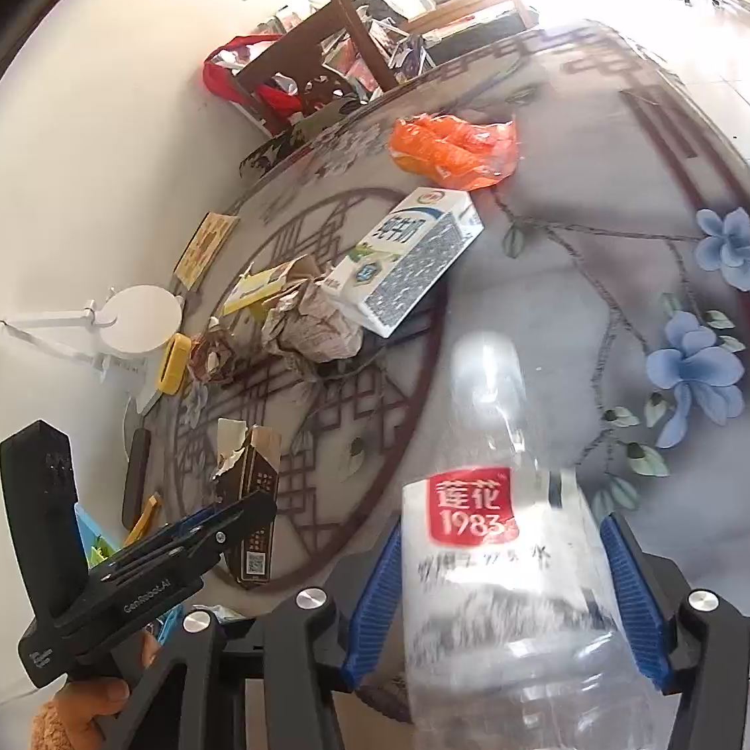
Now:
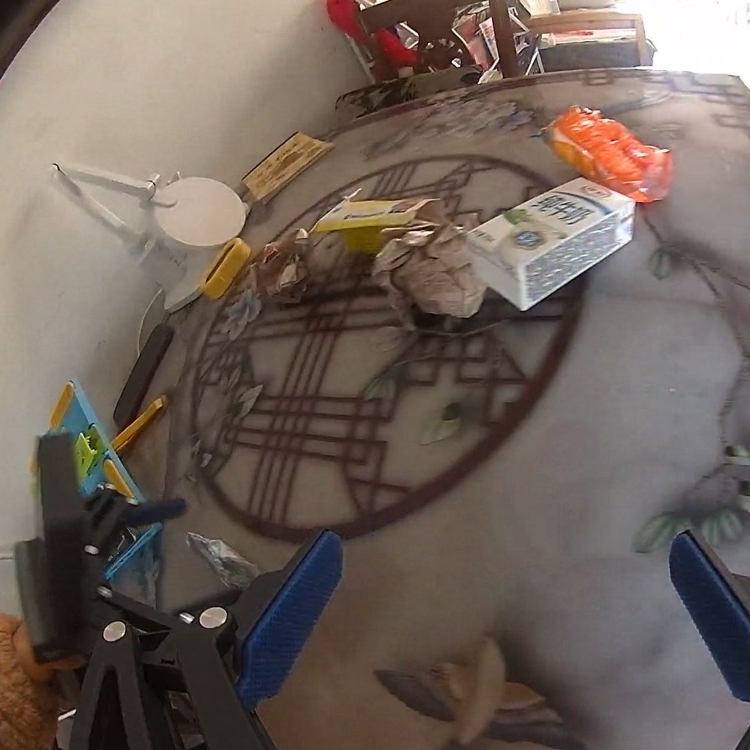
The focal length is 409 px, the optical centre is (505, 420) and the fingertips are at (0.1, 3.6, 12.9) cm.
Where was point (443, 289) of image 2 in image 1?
[322, 339]
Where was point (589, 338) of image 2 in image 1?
[455, 341]
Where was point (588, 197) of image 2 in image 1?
[423, 206]
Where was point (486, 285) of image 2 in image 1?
[356, 323]
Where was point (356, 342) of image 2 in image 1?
[280, 404]
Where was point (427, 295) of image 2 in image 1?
[311, 349]
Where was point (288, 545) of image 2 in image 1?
[272, 594]
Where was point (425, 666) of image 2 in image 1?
[387, 677]
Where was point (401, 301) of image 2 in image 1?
[296, 360]
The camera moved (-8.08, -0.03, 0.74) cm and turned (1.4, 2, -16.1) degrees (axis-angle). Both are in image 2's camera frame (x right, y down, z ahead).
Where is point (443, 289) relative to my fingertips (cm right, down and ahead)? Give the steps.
Same point in image 1: (322, 339)
Lens distortion: too large to triangulate
Estimated depth ≈ 26.5 cm
Right of the camera ≈ -4.2 cm
Down from the camera ≈ -8.9 cm
Offset = (right, down, depth) − fingertips = (-4.2, -8.9, 26.5) − (0.1, 3.6, 12.9) = (-4.3, -12.5, 13.6) cm
Between the fingers? no
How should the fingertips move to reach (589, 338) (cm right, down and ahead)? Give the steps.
Same point in image 1: (455, 341)
Lens distortion: small
With the camera's turn undone = (455, 341) rotated by (-1.4, -2, 16.1) degrees = (463, 338)
Shift in x = 463 − 589 = -126 px
Pixels from centre = 463 − 505 = -42 px
Depth = (focal length × move right − pixels from centre × move ahead) ÷ shift = (409 × (-8.08) − (-42) × 0.74) ÷ (-126) = (-3304.72 − (-31.08)) ÷ (-126) = -3273.64 ÷ (-126) = 26.0 cm
Right of the camera ≈ 5.6 cm
Down from the camera ≈ -5.4 cm
Offset = (right, down, depth) − fingertips = (5.6, -5.4, 26.0) − (0.1, 3.6, 12.9) = (5.5, -9.0, 13.1) cm
Between the fingers? no
